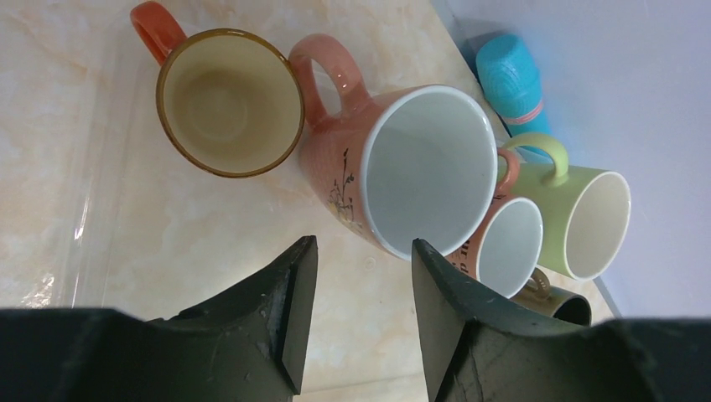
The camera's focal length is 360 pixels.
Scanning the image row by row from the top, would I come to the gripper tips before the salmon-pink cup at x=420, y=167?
no
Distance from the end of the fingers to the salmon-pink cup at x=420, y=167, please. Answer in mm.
approx. 81 millimeters
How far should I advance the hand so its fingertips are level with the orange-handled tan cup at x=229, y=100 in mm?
approx. 94 millimeters
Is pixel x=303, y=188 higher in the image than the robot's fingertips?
yes
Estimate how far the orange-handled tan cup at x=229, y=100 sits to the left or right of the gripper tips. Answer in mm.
left: 75 millimeters
